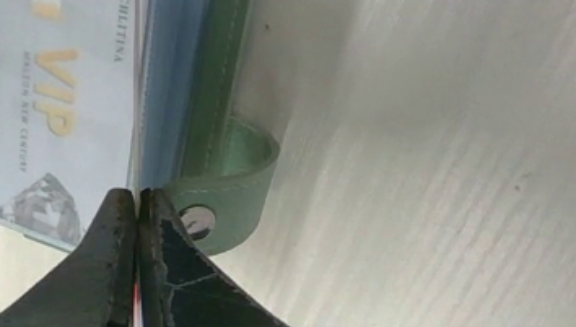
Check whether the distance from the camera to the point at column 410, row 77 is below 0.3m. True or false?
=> True
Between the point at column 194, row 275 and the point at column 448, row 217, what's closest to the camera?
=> point at column 194, row 275
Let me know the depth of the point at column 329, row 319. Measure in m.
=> 0.198
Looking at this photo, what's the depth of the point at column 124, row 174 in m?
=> 0.188
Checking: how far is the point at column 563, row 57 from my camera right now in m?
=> 0.154
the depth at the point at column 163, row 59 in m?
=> 0.170
